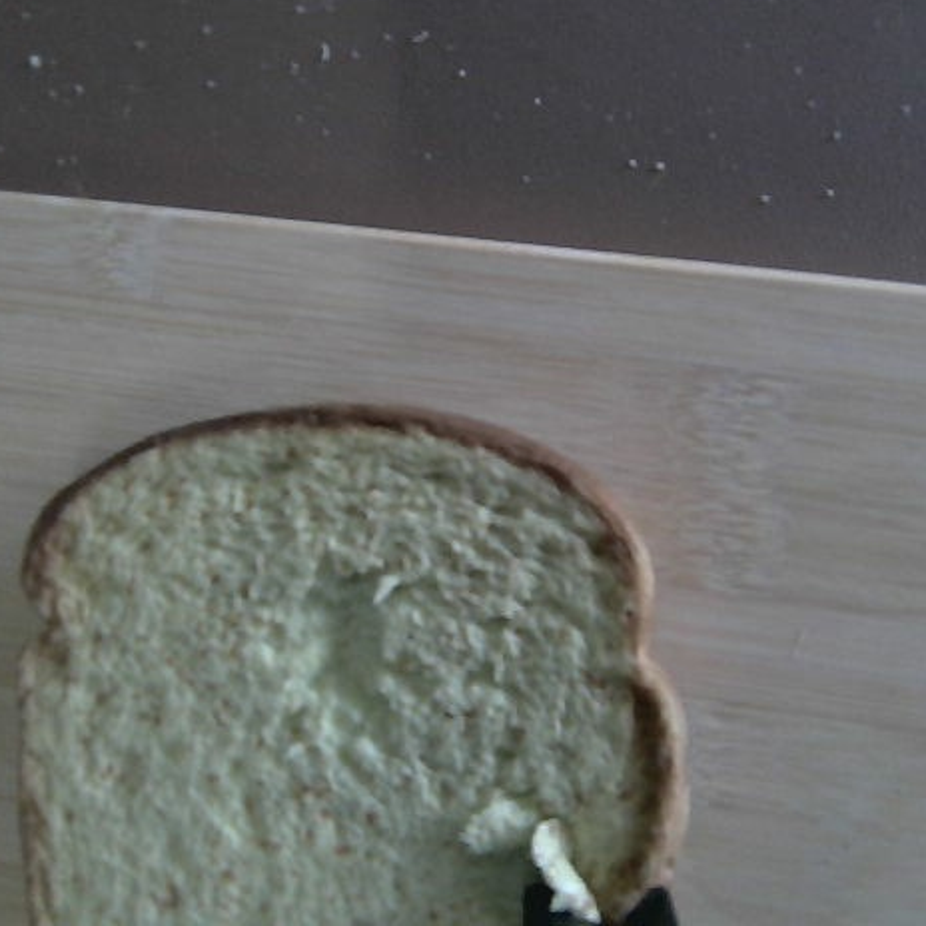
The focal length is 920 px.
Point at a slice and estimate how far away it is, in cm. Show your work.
Pixel: (338, 655)
Edges: (20, 666), (655, 666)
Size in pixels = 655 - 20 = 635 px
Real size ~ 10.3 cm
Depth = focal length * real size / size in pixels = 920 * 10.3 / 635 = 14.9 cm
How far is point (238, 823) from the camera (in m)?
0.15
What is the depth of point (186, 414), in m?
0.17
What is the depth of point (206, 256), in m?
0.16
